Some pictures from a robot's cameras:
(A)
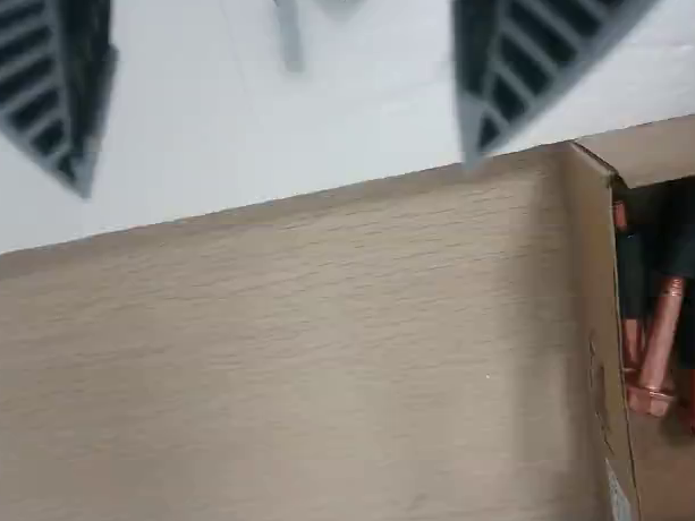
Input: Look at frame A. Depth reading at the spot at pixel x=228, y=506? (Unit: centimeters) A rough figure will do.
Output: About 29 centimeters.
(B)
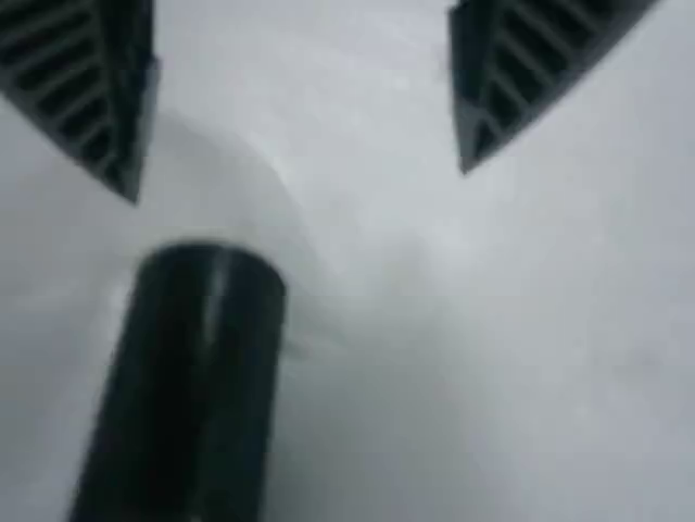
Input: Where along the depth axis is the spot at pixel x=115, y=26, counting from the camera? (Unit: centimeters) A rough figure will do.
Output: About 7 centimeters.
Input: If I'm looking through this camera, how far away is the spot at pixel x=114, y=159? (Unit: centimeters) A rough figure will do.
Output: About 9 centimeters.
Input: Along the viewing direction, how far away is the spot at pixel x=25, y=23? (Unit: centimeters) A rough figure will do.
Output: About 6 centimeters.
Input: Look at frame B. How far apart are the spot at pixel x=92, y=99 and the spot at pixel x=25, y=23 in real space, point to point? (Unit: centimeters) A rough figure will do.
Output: About 2 centimeters.
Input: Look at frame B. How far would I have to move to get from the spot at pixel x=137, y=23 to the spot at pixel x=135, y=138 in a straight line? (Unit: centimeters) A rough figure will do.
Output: About 2 centimeters.
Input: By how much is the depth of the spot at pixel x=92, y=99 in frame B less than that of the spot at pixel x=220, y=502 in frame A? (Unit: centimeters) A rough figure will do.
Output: 21 centimeters.
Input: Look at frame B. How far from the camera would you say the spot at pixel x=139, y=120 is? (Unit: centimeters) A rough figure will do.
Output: About 9 centimeters.
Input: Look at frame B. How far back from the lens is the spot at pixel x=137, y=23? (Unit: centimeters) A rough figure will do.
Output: About 8 centimeters.
